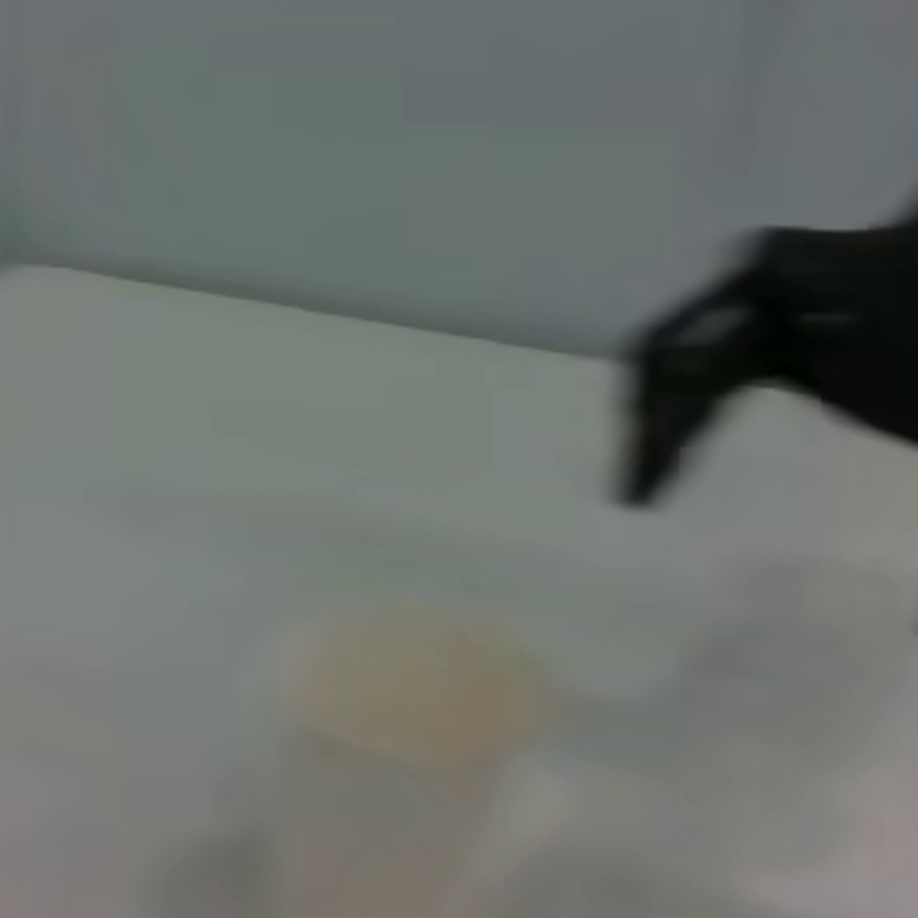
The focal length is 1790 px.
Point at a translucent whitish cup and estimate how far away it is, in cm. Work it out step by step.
Position in the image: (410, 707)
Edges: (279, 804), (490, 815)
Size in pixels = √((490 - 279)² + (815 - 804)²) = 211 px
Physical size ≈ 5.0 cm
Distance from the camera = focal length · physical size / size in pixels = 1790 · 5.0 / 211 = 42.4 cm
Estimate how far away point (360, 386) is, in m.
0.860
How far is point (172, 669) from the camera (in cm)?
59.1
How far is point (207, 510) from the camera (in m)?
0.710
